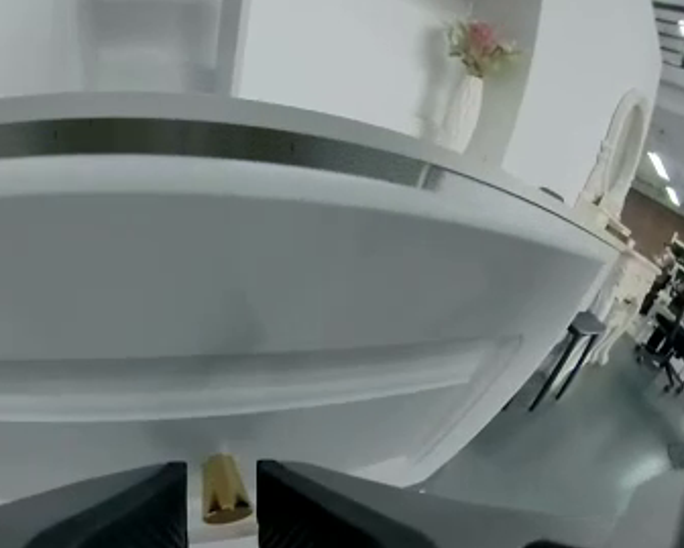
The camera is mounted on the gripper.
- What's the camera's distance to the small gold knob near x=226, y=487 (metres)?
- Around 0.086 metres.
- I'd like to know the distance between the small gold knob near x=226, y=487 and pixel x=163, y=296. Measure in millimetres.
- Around 72 millimetres.
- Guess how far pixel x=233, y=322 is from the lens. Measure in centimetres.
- Around 8.0 centimetres.
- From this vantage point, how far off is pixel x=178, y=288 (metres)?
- Around 0.069 metres.
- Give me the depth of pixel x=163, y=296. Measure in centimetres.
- Around 6.8 centimetres.
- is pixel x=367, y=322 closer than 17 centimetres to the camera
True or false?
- True.
